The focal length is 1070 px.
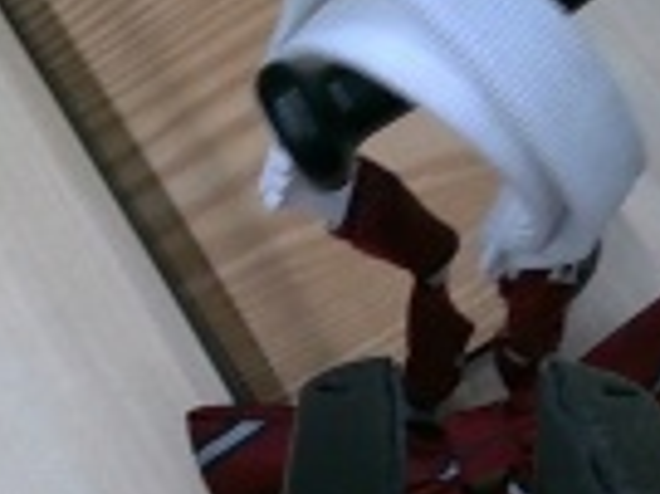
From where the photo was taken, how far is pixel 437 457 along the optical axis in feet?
0.79

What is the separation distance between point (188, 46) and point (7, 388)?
0.11m

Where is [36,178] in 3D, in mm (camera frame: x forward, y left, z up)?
(309, 83, 19)

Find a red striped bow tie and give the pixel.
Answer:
(476, 452)

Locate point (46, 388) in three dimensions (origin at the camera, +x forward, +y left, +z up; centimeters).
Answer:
(29.5, 7.8, -4.0)

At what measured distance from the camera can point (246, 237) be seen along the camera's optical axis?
29.0 centimetres

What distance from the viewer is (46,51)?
30.9 centimetres

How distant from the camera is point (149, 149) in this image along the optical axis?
0.30 m

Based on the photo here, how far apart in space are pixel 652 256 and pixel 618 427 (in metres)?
0.21

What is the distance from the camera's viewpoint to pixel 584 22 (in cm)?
30.3

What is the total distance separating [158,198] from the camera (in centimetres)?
29.5

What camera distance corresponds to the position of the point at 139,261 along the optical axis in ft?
0.99

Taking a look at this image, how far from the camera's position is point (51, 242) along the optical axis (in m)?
0.30

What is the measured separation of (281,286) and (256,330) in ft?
0.04
